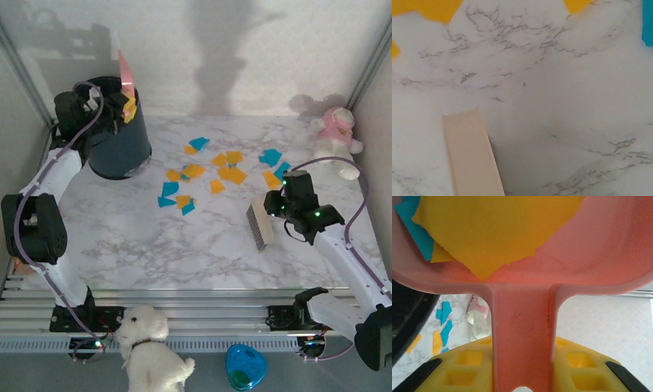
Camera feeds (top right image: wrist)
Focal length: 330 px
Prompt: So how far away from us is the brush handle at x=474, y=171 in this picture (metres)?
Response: Close to 0.154 metres.

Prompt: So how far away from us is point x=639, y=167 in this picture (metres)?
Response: Close to 0.230 metres.

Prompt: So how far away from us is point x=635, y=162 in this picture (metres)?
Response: Close to 0.231 metres.

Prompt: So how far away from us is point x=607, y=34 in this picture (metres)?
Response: Close to 0.254 metres.

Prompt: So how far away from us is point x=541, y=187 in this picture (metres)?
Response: Close to 0.240 metres.

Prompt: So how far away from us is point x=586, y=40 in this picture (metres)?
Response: Close to 0.256 metres.

